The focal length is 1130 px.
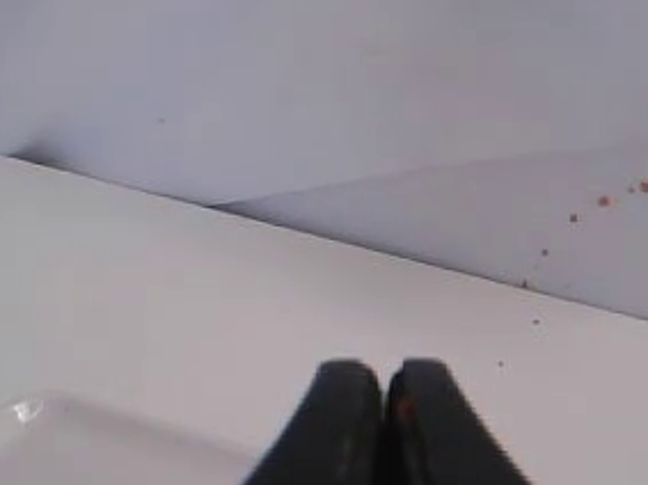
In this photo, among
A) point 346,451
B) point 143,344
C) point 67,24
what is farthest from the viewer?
point 67,24

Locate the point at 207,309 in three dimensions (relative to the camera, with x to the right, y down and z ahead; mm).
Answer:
(-76, 44, 747)

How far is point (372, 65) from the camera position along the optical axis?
0.740 m

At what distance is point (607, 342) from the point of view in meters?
0.758

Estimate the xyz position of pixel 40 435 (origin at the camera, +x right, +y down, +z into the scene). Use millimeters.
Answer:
(-156, 106, 635)

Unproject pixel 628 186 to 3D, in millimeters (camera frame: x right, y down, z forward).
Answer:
(203, -37, 746)

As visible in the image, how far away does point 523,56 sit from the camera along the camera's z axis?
691 millimetres

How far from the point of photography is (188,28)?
79.1 cm

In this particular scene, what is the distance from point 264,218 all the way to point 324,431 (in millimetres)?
758

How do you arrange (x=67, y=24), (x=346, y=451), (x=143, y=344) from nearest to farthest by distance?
(x=346, y=451)
(x=143, y=344)
(x=67, y=24)

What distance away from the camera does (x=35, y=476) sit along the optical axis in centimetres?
60.7

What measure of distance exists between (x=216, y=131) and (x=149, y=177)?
0.082m

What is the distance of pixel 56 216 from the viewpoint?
33.57 inches

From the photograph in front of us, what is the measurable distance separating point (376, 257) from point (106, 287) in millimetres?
195

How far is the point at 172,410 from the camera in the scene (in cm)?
65.5

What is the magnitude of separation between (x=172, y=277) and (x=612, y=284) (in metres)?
0.306

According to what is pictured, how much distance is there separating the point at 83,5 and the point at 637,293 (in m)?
0.448

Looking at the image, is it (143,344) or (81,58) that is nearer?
(143,344)

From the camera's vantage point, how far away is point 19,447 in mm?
628

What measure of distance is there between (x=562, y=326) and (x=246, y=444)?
0.257 metres

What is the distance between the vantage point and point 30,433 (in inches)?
25.09

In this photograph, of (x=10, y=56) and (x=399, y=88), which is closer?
(x=399, y=88)
